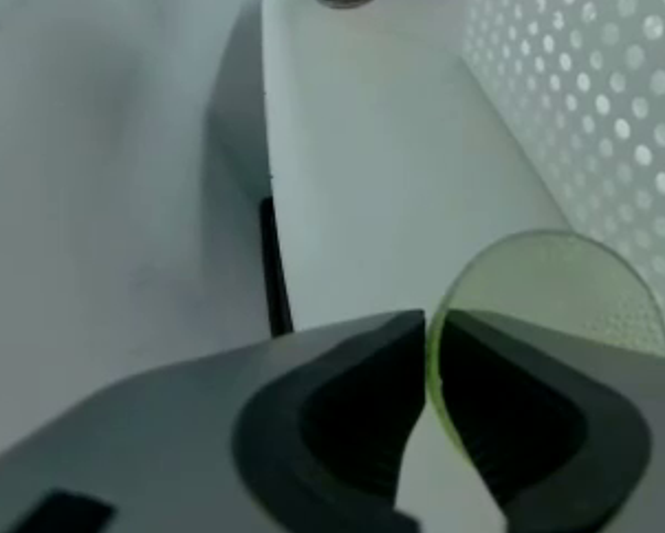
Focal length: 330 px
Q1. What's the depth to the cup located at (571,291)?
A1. Depth: 4.3 inches.

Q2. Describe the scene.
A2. A gripper with dark fingers is at the bottom of the view, next to a clear, round item with a yellow-green rim. Behind it is a plain pale surface, with a white panel covered in bright dots on the right. The lighting is dim and the image is a bit blurry.

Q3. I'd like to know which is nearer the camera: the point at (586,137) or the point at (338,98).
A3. the point at (586,137)

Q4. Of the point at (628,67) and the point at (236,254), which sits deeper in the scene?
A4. The farther one is the point at (236,254).

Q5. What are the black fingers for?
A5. They are used to grip and hold objects.

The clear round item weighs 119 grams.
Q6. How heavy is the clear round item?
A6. 119 grams

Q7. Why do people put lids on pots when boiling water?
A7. A lid traps heat, so the water boils faster.

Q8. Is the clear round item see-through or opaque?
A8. It is see-through, as the dark gripper finger shows through it.

